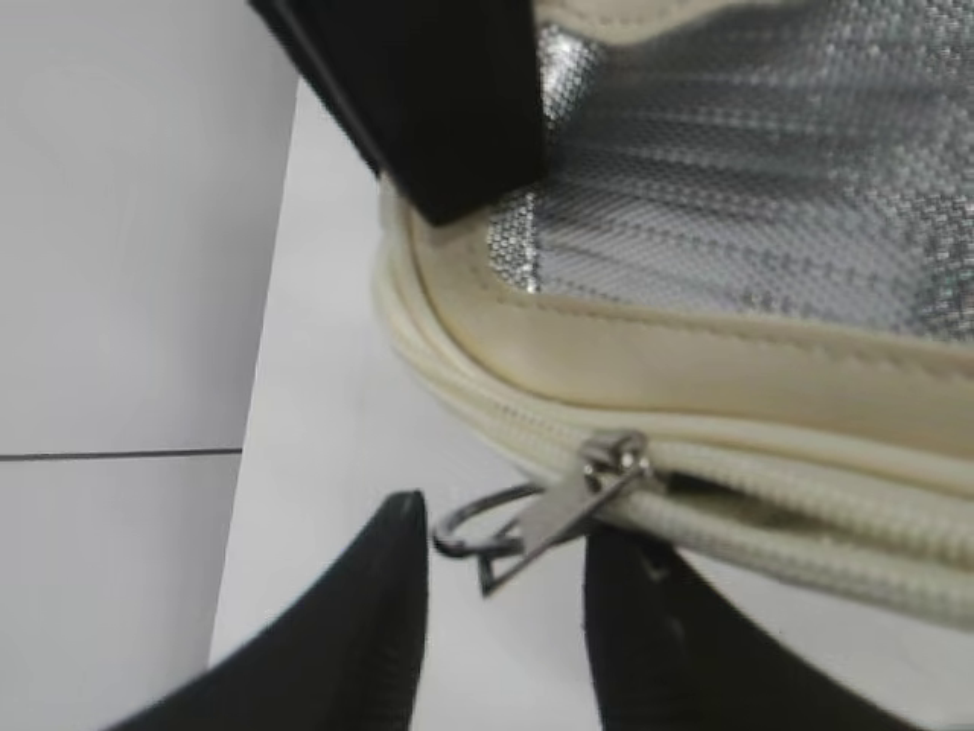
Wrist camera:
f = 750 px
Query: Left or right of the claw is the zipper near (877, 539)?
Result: right
